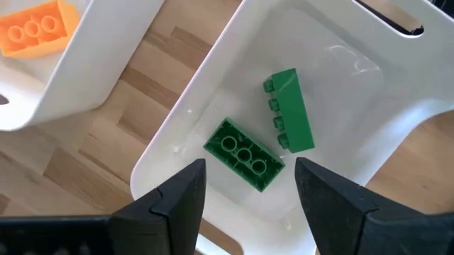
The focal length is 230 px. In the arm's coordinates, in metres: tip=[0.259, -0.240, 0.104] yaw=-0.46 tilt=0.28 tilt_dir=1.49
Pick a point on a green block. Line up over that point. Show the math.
Green block: pixel (281, 85)
Going straight down, the gripper lands at: (255, 139)
Gap right in the picture ≈ 0.020 m
Gap up in the picture ≈ 0.045 m
Picture right, in the arm's axes = (cos(yaw), sin(yaw)) = (cos(-0.46), sin(-0.46)) = (0.896, -0.444)
Picture up, in the arm's axes = (-sin(yaw), cos(yaw)) = (0.444, 0.896)
Move = gap right × picture right + gap up × picture up = 0.020 × (0.896, -0.444) + 0.045 × (0.444, 0.896) = (0.038, 0.031) m
Target = tip + move = (0.259, -0.240) + (0.038, 0.031) = (0.297, -0.209) m
Distance to move = √(0.038² + 0.031²) = 0.049 m
Lined up before moving (within 0.02 m)? 0.049 ≥ 0.02, so no
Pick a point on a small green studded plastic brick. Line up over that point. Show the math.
Small green studded plastic brick: pixel (232, 146)
Going straight down, the gripper lands at: (255, 139)
Gap right in the picture ≈ -0.020 m
Gap up in the picture ≈ -0.008 m
Picture right, in the arm's axes = (cos(yaw), sin(yaw)) = (cos(-0.46), sin(-0.46)) = (0.896, -0.444)
Picture up, in the arm's axes = (-sin(yaw), cos(yaw)) = (0.444, 0.896)
Move = gap right × picture right + gap up × picture up = -0.020 × (0.896, -0.444) + (-0.008) × (0.444, 0.896) = (-0.021, 0.002) m
Target = tip + move = (0.259, -0.240) + (-0.021, 0.002) = (0.238, -0.238) m
Distance to move = √((-0.021)² + 0.002²) = 0.021 m
Lined up before moving (within 0.02 m)? 0.021 ≥ 0.02, so no
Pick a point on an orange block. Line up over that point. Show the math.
Orange block: pixel (37, 29)
Going straight down, the gripper lands at: (255, 139)
Gap right in the picture ≈ -0.188 m
Gap up in the picture ≈ 0.094 m
Picture right, in the arm's axes = (cos(yaw), sin(yaw)) = (cos(-0.46), sin(-0.46)) = (0.896, -0.444)
Picture up, in the arm's axes = (-sin(yaw), cos(yaw)) = (0.444, 0.896)
Move = gap right × picture right + gap up × picture up = -0.188 × (0.896, -0.444) + 0.094 × (0.444, 0.896) = (-0.127, 0.168) m
Target = tip + move = (0.259, -0.240) + (-0.127, 0.168) = (0.132, -0.072) m
Distance to move = √((-0.127)² + 0.168²) = 0.211 m
Lined up before moving (within 0.02 m)? 0.211 ≥ 0.02, so no
